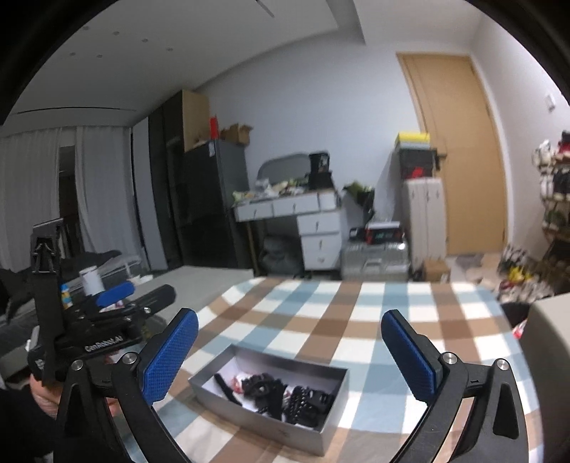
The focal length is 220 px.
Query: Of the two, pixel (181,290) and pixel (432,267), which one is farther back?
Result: Pixel (432,267).
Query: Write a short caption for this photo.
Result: A grey box of dark odds and ends sits on a checked tabletop between two black gripper fingers.
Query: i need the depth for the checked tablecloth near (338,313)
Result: 46.3 cm.
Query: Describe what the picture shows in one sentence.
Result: Seen through a wide-angle lens, two black gripper fingers with blue pads reach over a checked table holding an open grey box of mostly black items, with another gripper device at the left and a cluttered room behind.
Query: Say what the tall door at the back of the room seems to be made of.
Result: It seems to be made of light brown wood.
